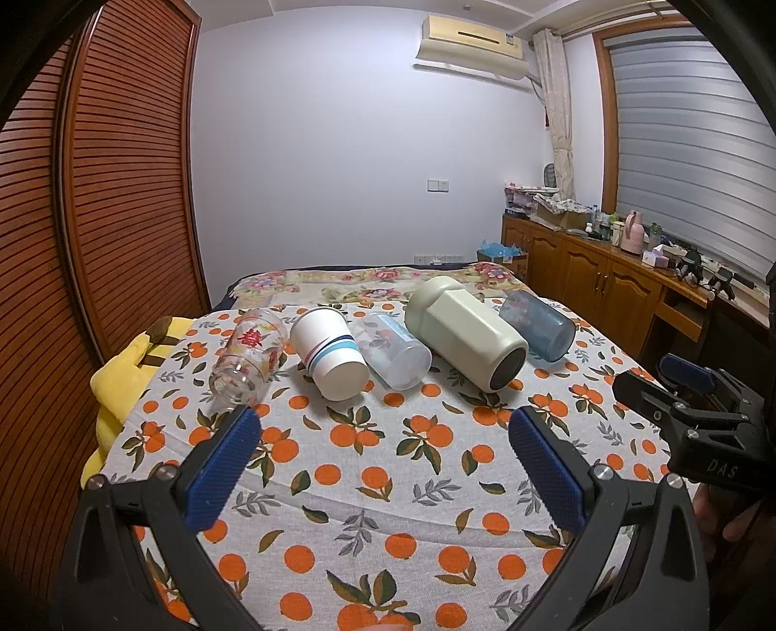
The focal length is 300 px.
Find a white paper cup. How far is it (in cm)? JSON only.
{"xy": [321, 338], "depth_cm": 29.1}
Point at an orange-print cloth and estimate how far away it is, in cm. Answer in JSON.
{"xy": [383, 505], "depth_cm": 18.9}
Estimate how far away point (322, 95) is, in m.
1.663
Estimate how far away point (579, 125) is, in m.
1.564
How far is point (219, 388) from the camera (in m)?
0.250
